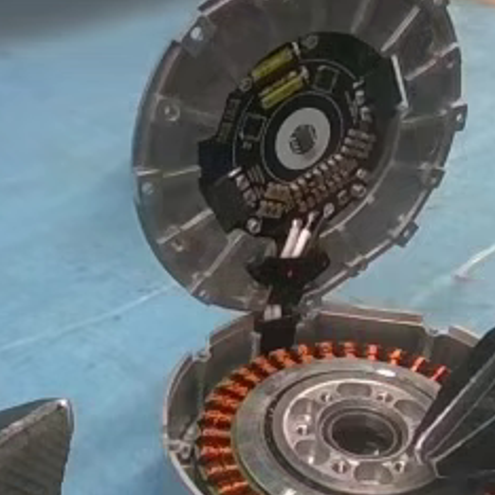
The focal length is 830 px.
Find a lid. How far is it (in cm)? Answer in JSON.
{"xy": [299, 115], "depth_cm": 18.7}
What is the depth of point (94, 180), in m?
0.347
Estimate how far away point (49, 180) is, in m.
0.345
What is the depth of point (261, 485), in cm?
17.5
